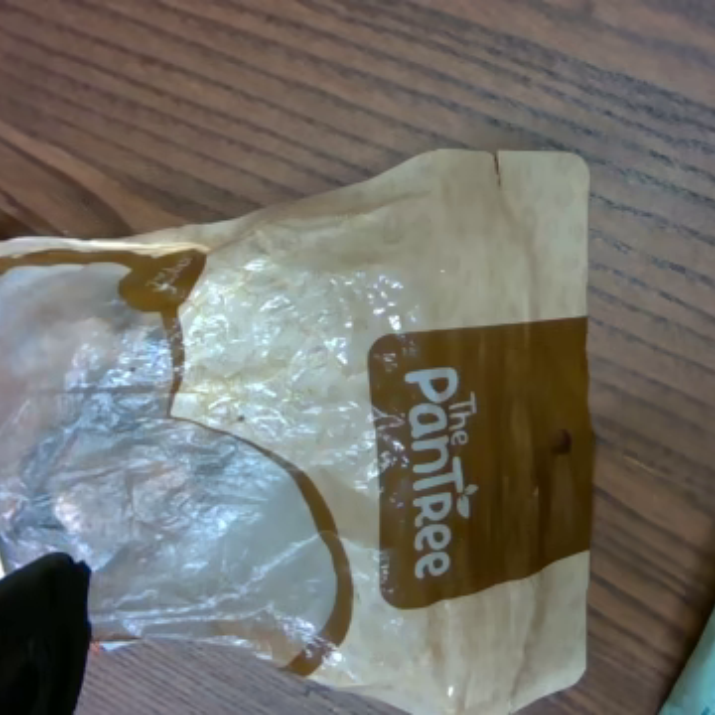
### Is the pale green packet seen at <704, 684> beyond where the jaws end up after a 9 cm advance along their pointing direction?
no

### Shift needed to aim at the pale green packet seen at <704, 684>, excluding any forward motion? Reply in plain English.
Adjust 7.4 cm right and 8.1 cm down.

